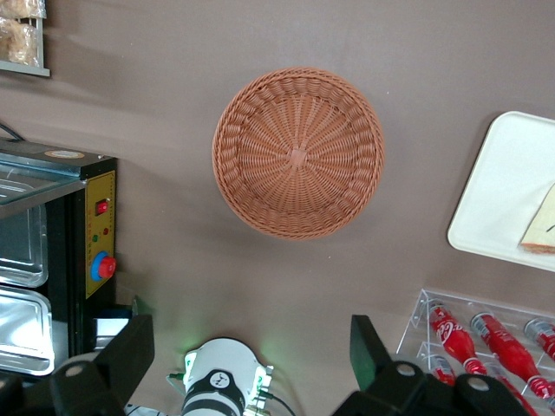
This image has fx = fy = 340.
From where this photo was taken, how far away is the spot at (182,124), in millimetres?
622
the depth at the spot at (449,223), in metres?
0.648
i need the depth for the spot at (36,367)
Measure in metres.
0.670
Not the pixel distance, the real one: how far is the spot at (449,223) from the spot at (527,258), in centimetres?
17.4
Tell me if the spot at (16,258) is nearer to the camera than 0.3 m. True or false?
False
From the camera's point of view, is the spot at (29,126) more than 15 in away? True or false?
True
